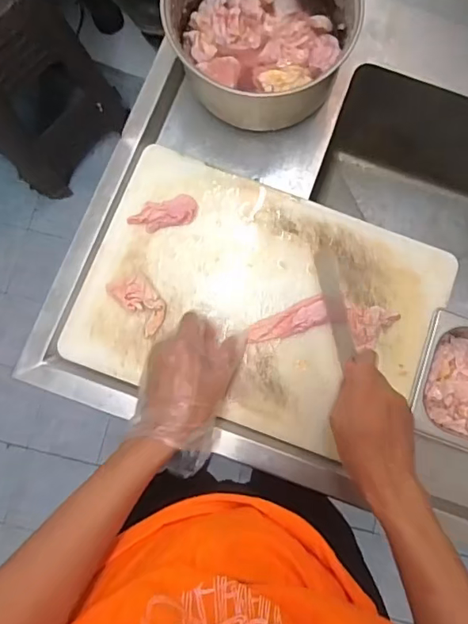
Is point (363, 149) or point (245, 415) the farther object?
point (363, 149)

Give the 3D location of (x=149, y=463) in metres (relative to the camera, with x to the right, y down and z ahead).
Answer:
(-0.077, 0.138, 0.480)

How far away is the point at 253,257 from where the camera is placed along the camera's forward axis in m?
0.648

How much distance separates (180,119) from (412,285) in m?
0.388

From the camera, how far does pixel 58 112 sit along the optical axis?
4.300ft

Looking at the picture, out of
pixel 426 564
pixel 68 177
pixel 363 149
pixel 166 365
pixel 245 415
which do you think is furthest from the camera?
pixel 68 177

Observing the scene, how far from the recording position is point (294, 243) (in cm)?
64.3

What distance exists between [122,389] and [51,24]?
37.62 inches

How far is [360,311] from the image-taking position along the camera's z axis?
24.37 inches

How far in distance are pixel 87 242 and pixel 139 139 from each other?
0.515 ft

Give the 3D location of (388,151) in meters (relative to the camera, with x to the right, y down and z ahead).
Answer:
(0.305, -0.317, 0.918)

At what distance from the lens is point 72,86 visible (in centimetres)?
127.7

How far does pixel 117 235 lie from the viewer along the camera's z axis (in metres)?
0.643

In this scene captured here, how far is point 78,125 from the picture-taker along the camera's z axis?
137.5cm

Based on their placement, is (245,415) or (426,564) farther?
(245,415)

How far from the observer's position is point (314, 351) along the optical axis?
0.618m

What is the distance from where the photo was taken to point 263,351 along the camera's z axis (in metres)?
0.626

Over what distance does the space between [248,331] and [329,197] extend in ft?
1.467

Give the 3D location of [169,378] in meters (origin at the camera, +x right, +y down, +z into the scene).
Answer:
(-0.065, 0.066, 0.519)

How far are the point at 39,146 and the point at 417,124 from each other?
3.263 ft

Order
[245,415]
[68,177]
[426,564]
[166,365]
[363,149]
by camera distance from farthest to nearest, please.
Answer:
1. [68,177]
2. [363,149]
3. [245,415]
4. [166,365]
5. [426,564]

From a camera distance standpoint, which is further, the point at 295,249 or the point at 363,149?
the point at 363,149

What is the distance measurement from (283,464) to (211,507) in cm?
12.7
